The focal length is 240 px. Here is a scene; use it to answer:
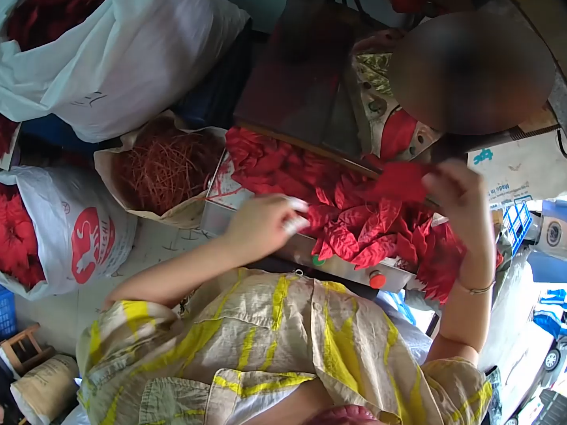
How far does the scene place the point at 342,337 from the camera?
253 millimetres

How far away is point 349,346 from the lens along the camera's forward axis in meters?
0.236

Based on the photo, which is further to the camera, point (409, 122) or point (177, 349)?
point (409, 122)

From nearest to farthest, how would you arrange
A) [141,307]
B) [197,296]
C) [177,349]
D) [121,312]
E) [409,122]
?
[177,349] → [121,312] → [141,307] → [409,122] → [197,296]

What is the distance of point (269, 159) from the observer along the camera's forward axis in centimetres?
45.0

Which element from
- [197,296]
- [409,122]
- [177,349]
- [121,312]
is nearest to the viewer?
[177,349]

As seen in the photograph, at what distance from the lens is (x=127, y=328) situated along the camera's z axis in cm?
21.6

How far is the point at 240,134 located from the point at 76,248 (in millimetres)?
596

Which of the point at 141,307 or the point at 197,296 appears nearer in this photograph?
the point at 141,307

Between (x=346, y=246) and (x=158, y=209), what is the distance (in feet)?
1.470

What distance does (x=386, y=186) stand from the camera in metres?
0.313

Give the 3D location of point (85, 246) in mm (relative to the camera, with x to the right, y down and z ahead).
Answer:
(-621, 108, 571)

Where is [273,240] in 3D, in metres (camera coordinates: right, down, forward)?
(-0.014, 0.041, 0.351)

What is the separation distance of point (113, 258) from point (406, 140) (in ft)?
3.612

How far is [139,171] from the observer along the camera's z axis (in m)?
0.562

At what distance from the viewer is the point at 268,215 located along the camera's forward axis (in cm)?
34.4

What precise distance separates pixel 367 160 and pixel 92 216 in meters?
0.818

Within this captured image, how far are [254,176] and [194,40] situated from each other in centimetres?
30.8

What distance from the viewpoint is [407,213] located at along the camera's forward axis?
0.457m

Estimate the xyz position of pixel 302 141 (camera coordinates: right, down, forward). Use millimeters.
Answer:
(30, -108, 362)

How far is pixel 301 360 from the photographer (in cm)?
20.8

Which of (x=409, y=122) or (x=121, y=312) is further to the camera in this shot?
(x=409, y=122)

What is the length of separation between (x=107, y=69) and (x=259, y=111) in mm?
231
